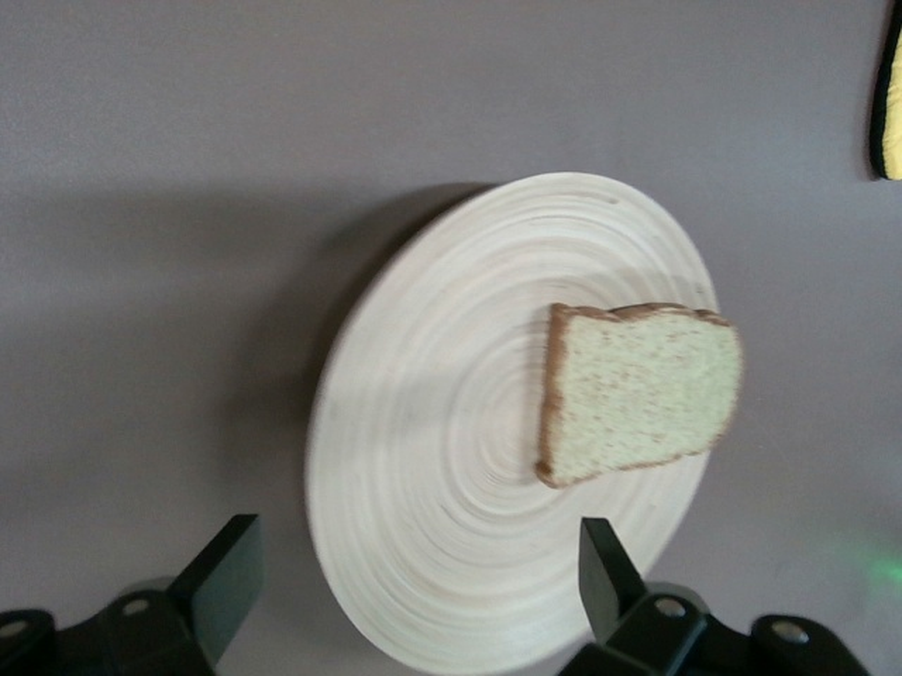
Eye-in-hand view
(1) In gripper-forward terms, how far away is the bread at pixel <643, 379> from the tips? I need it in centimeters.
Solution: Roughly 18.9 centimeters ahead of the tips.
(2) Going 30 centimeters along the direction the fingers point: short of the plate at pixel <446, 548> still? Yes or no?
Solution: No
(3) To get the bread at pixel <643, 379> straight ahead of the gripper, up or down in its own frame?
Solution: The gripper should go up.
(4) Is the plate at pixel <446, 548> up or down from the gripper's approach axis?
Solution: Go down.
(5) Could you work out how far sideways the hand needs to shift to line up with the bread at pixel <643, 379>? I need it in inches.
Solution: 5.1 inches right or so.
